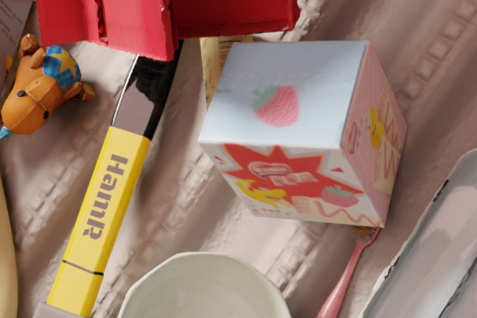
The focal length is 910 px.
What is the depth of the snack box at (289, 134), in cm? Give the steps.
Edge pixels: (199, 135), (406, 134)
Physical size ≈ 12.8 cm
Apparent size = √((406 − 199)² + (135 − 134)²) = 207 px
Depth = focal length × physical size ÷ apparent size = 910 × 12.8 ÷ 207 = 56.3 cm
